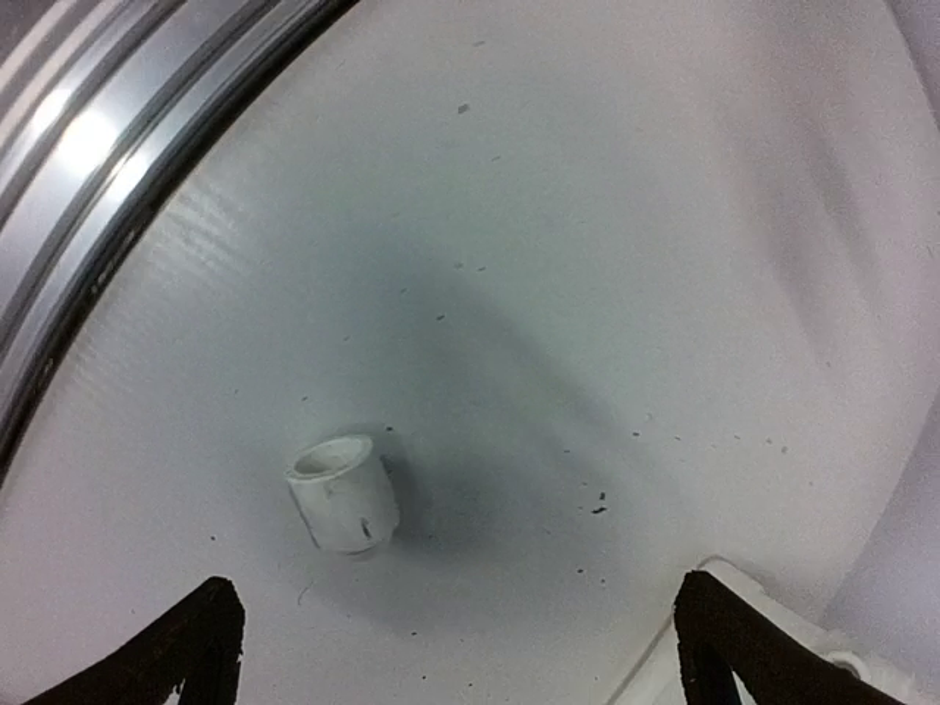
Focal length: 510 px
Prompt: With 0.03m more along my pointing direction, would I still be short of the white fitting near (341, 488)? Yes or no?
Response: Yes

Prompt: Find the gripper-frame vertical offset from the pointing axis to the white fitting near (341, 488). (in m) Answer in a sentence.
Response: Move 0.020m down.

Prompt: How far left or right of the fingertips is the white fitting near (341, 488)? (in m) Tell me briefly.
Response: 0.040m left.

